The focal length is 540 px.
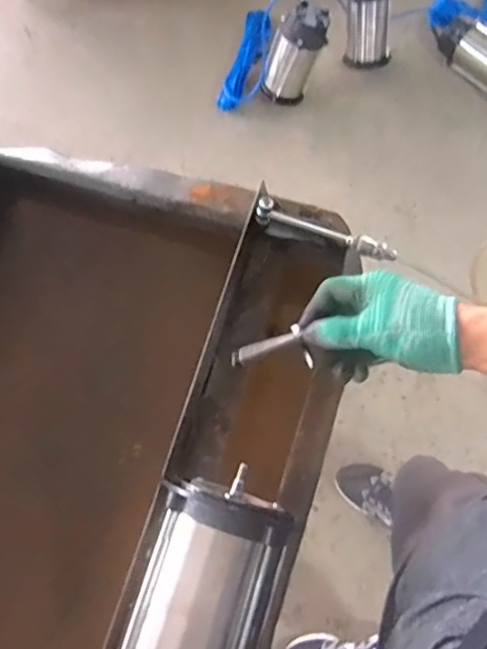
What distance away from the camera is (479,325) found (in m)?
0.432

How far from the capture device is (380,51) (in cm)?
147.2

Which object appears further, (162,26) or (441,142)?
(162,26)

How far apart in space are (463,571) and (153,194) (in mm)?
540

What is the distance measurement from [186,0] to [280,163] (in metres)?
0.675

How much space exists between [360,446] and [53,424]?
2.526 ft

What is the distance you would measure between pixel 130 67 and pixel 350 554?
4.971 feet

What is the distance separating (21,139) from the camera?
1584 mm

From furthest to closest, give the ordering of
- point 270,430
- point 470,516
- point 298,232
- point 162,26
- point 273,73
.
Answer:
point 162,26 → point 273,73 → point 270,430 → point 298,232 → point 470,516

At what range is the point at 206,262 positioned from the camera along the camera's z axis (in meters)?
0.857

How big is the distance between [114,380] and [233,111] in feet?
3.408

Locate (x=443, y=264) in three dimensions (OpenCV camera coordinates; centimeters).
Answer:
(56.0, -16.9, 150.0)

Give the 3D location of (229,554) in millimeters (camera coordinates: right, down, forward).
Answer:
(-12, 202, 486)

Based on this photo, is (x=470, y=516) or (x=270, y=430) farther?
(x=270, y=430)

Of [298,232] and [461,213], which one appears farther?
[461,213]

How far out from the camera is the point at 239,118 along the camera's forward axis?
156.8 cm

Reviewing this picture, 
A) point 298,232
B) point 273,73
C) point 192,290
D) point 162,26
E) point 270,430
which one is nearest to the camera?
point 298,232

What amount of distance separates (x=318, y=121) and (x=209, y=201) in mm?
984

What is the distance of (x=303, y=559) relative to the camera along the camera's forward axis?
128.3cm

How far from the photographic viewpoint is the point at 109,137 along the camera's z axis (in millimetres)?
1591

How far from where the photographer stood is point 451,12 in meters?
1.533

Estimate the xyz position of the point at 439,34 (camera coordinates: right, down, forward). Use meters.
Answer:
(0.558, -0.827, 1.502)

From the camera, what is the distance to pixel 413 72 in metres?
1.532
